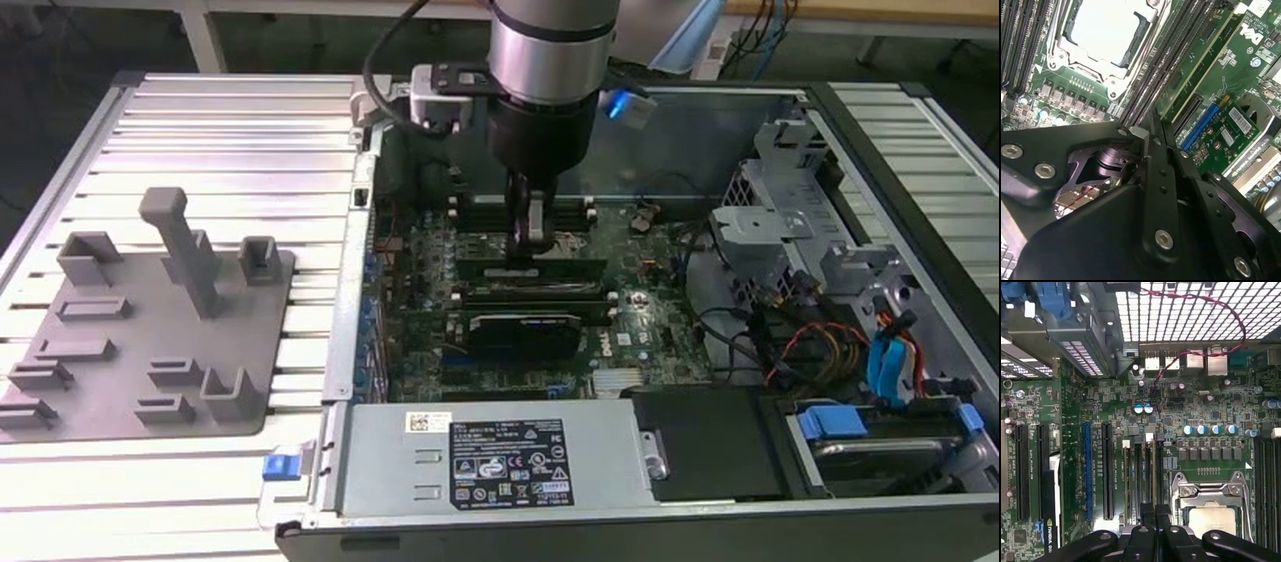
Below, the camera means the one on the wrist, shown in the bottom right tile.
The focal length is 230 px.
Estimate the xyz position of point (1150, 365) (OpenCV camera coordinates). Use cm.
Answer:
(0.8, -5.1, 20.8)

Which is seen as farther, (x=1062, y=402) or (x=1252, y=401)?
(x=1252, y=401)

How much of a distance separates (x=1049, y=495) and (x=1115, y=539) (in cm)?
6.7

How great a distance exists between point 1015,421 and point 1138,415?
0.387 ft

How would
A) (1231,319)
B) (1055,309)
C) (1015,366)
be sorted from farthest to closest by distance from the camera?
(1015,366), (1231,319), (1055,309)

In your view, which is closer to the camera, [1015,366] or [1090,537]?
[1090,537]

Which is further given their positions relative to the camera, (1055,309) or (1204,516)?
(1204,516)

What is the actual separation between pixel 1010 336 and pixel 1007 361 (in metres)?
0.057

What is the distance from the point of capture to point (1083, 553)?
0.306ft

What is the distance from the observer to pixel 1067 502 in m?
0.155

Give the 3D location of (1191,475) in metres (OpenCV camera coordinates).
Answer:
(0.048, 0.051, 0.220)

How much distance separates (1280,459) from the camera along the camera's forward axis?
217mm

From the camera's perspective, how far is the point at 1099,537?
105 millimetres

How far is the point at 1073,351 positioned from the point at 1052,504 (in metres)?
0.100

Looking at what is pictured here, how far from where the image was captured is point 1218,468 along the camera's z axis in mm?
220

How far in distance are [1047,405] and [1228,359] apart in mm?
177

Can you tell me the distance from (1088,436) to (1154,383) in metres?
0.078

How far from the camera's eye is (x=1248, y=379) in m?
0.224

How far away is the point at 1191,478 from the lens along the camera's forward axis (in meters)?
0.220

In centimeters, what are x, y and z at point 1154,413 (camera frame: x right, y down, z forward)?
(1.3, -0.8, 22.2)

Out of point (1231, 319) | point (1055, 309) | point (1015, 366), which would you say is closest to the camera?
point (1055, 309)

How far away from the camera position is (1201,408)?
22.2 cm

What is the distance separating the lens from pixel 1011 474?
8.64 inches
